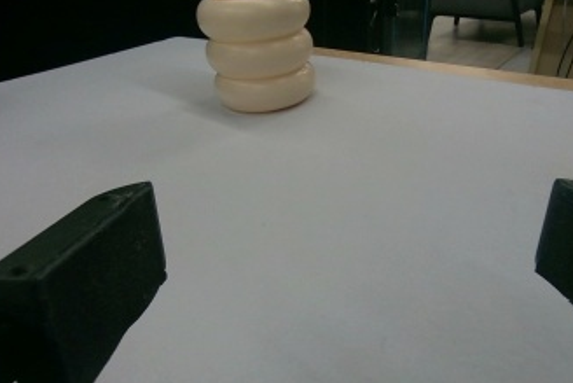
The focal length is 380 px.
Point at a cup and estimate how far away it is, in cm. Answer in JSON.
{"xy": [254, 51], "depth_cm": 32.9}
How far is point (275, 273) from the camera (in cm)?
19.3
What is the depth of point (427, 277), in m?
0.184
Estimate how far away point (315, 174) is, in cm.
27.0
